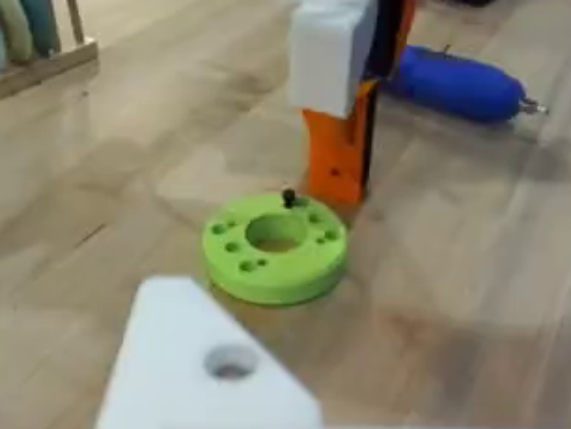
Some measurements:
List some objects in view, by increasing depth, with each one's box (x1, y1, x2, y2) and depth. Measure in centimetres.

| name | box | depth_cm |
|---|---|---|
| green plastic ring | [202, 192, 347, 306] | 42.8 |
| blue screwdriver | [383, 47, 549, 125] | 54.9 |

